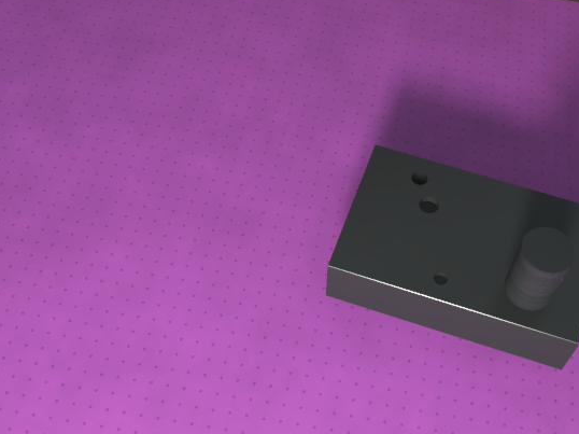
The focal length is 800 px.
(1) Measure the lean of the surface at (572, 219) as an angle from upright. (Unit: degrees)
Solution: 90
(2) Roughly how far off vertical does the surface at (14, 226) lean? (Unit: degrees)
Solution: 90
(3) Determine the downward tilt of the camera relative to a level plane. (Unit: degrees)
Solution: 57
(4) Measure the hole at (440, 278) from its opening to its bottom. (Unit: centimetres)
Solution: 0.3
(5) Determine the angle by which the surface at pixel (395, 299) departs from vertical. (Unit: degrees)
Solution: 0
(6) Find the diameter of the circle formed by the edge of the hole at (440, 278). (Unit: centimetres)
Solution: 1.0
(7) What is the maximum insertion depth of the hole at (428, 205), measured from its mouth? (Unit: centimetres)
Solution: 0.5
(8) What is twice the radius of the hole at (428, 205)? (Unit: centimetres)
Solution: 1.5
